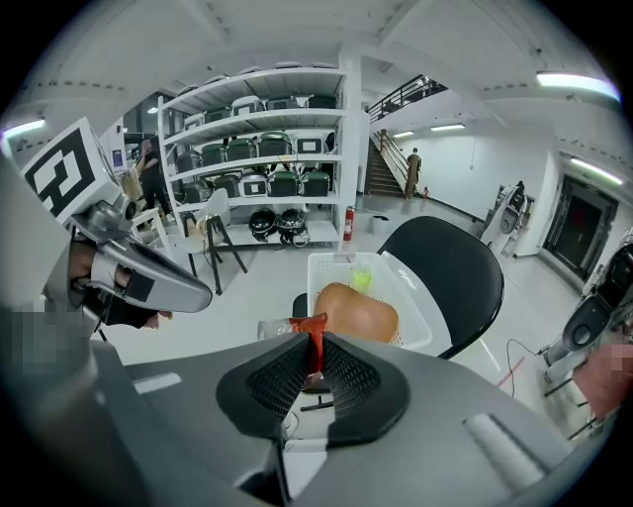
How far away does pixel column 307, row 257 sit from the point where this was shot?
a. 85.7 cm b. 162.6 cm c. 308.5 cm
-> b.
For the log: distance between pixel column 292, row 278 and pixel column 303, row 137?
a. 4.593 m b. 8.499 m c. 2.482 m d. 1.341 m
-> d.
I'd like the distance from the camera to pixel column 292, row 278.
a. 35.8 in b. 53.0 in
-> b.
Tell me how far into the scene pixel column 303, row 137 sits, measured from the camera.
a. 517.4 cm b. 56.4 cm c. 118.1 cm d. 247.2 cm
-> c.
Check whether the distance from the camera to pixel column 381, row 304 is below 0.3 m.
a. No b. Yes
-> a.
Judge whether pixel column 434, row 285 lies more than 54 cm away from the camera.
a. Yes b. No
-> b.
